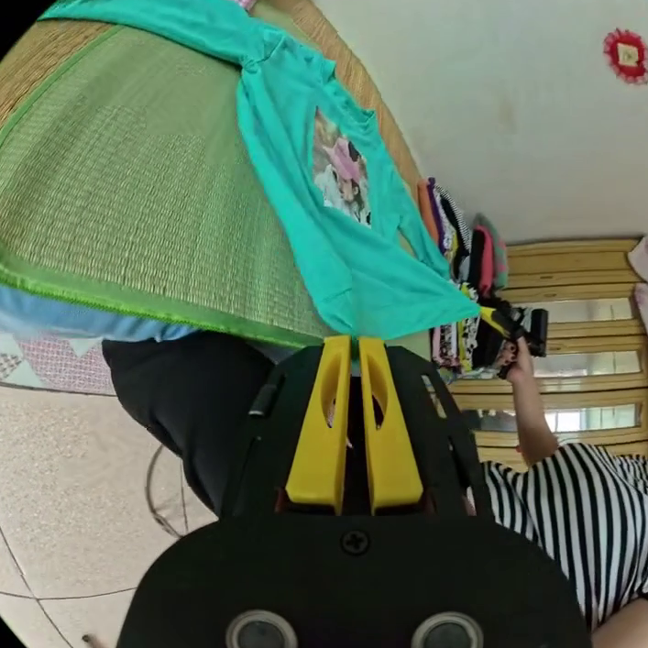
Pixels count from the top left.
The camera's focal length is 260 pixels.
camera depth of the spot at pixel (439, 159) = 132cm
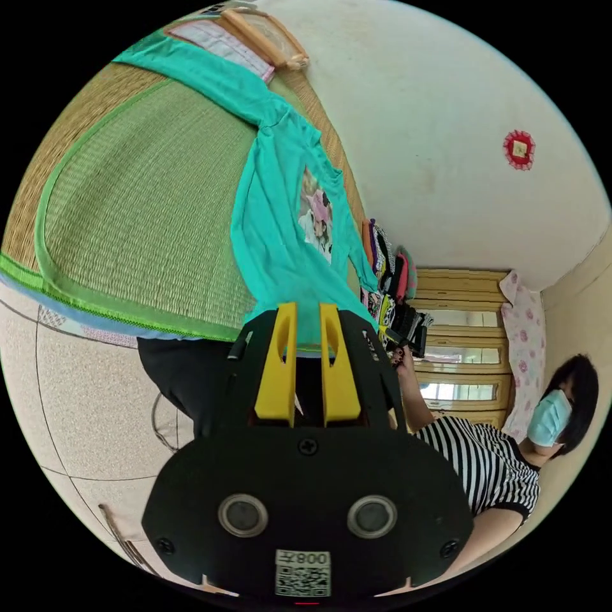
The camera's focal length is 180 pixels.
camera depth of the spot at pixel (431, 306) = 199cm
